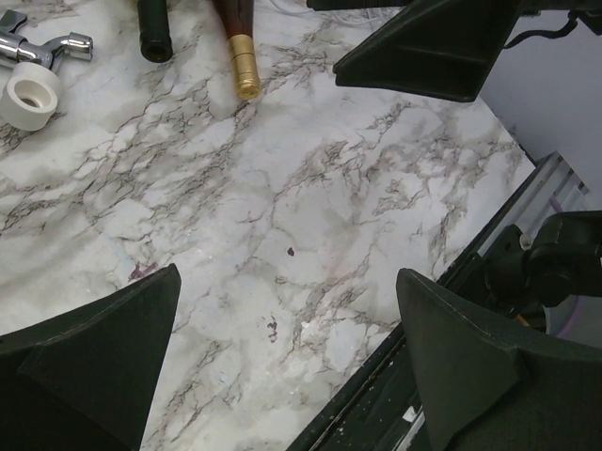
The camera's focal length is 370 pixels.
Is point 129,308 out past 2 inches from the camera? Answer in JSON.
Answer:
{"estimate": true}
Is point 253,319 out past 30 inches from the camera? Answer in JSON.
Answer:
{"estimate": false}
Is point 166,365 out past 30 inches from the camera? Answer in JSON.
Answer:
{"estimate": false}
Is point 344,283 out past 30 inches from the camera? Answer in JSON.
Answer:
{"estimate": false}
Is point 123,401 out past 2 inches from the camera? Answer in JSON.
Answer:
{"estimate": true}
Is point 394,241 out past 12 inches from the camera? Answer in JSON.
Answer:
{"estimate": true}
